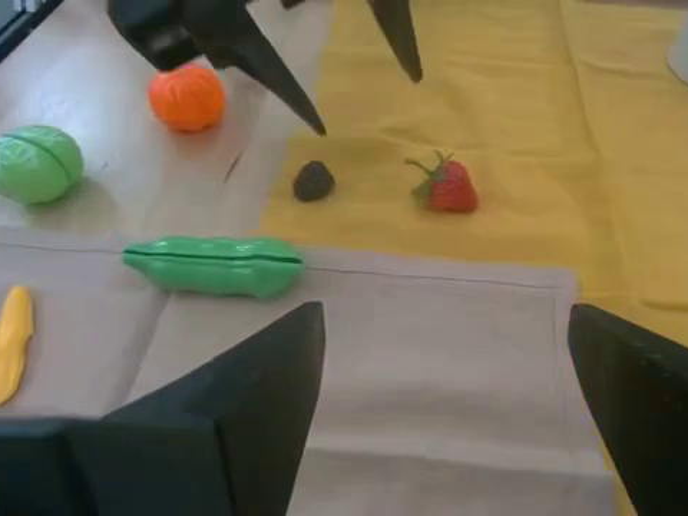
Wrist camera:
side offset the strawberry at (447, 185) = right by 1 inch
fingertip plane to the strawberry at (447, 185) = 7 inches
